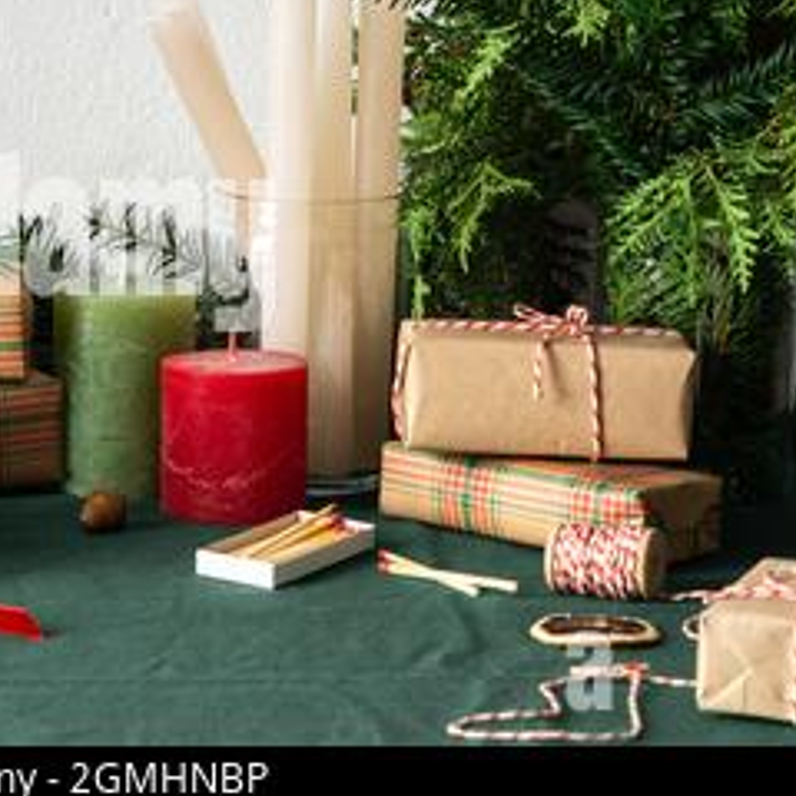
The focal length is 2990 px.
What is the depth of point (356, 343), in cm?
148.1
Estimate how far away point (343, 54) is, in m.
1.466
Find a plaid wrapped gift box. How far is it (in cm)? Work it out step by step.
Pixel: (548, 495)
Endpoints: (383, 482), (721, 512)
Apparent span = √((721 − 383)² + (512 − 482)²) = 339 px
Real span ≈ 15.5 cm
Distance from the camera = focal length × real span / apparent span = 2990 × 15.5 / 339 = 136.7 cm
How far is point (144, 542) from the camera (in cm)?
139.4
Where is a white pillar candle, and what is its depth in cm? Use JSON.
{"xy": [330, 237], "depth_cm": 146.4}
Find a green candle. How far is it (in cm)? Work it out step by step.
Pixel: (117, 383)
Endpoints: (107, 489), (127, 293)
Apparent span = √((127 − 107)² + (489 − 293)²) = 197 px
Real span ≈ 9.6 cm
Distance from the camera = focal length × real span / apparent span = 2990 × 9.6 / 197 = 145.7 cm
